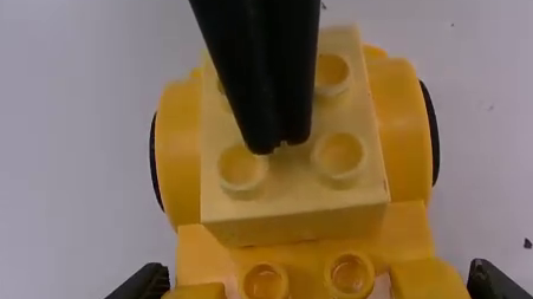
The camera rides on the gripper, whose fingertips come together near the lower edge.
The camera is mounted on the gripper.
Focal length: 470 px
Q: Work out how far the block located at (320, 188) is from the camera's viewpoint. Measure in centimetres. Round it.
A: 7
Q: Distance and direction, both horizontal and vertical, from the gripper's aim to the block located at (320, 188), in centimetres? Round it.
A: 0 right and 3 up
